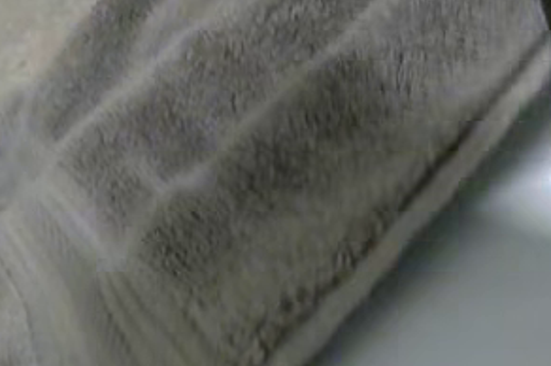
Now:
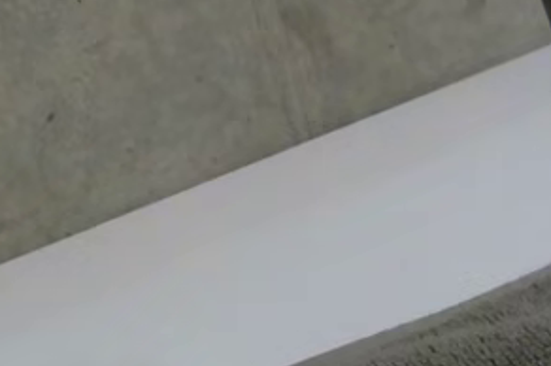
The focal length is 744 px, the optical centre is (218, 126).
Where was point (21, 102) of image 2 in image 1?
out of view
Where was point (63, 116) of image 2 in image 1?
out of view
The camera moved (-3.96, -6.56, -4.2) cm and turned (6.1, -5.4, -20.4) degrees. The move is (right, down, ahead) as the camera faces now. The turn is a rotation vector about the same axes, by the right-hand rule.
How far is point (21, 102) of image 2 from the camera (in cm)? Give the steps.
Same point in image 1: out of view, so can't triangulate
Estimated depth ≈ 59.6 cm
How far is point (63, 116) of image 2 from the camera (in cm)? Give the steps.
Same point in image 1: out of view, so can't triangulate
Estimated depth ≈ 60.8 cm
